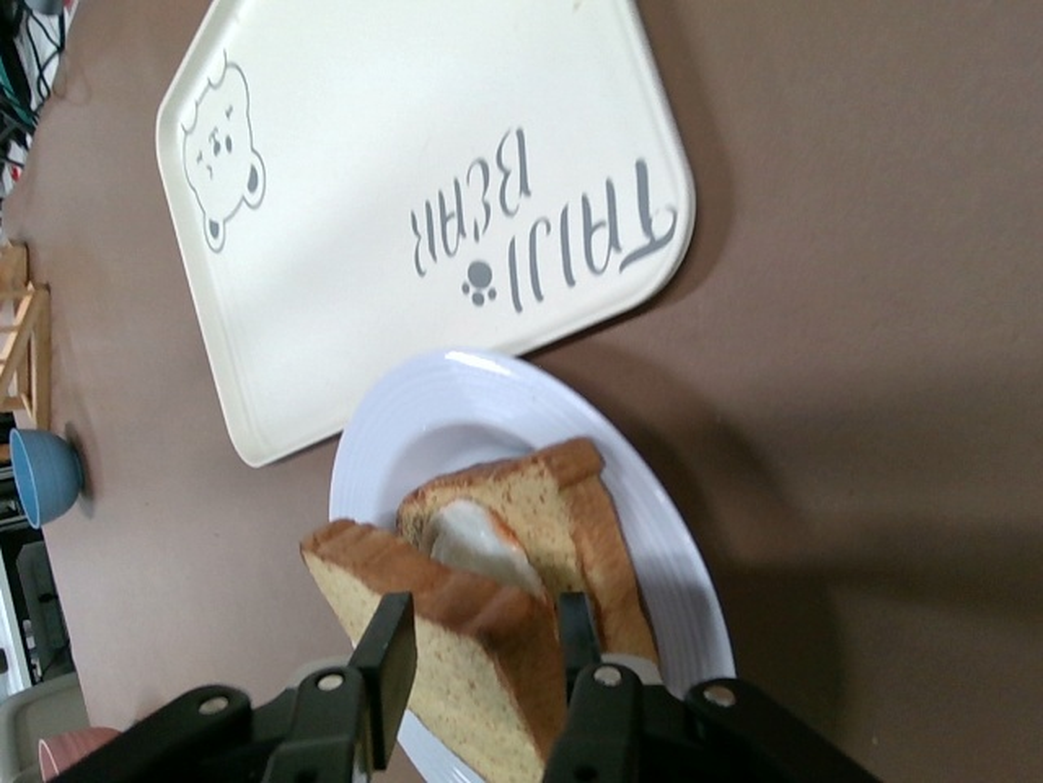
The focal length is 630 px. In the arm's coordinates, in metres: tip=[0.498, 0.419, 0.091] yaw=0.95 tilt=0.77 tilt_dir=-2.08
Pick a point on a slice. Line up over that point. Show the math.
Slice: at (548, 496)
Where the gripper would land: (539, 593)
Error right in the picture ≈ -0.014 m
Error up in the picture ≈ 0.021 m
Picture right, in the arm's axes = (cos(yaw), sin(yaw)) = (cos(0.95), sin(0.95)) = (0.582, 0.813)
Picture up, in the arm's axes = (-sin(yaw), cos(yaw)) = (-0.813, 0.582)
Move = error right × picture right + error up × picture up = -0.014 × (0.582, 0.813) + 0.021 × (-0.813, 0.582) = (-0.025, 0.001) m
Goal = tip + move = (0.498, 0.419) + (-0.025, 0.001) = (0.473, 0.420) m
Distance to move = √((-0.025)² + 0.001²) = 0.025 m
Already lined up (within 0.02 m)? 0.025 ≥ 0.02, so no
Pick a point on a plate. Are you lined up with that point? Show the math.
Plate: at (447, 411)
Where the gripper would land: (539, 593)
Error right in the picture ≈ -0.085 m
Error up in the picture ≈ 0.034 m
Picture right, in the arm's axes = (cos(yaw), sin(yaw)) = (cos(0.95), sin(0.95)) = (0.582, 0.813)
Picture up, in the arm's axes = (-sin(yaw), cos(yaw)) = (-0.813, 0.582)
Move = error right × picture right + error up × picture up = -0.085 × (0.582, 0.813) + 0.034 × (-0.813, 0.582) = (-0.077, -0.049) m
Goal = tip + move = (0.498, 0.419) + (-0.077, -0.049) = (0.421, 0.370) m
Distance to move = √((-0.077)² + (-0.049)²) = 0.091 m
Lined up (within 0.02 m)? 0.091 ≥ 0.02, so no
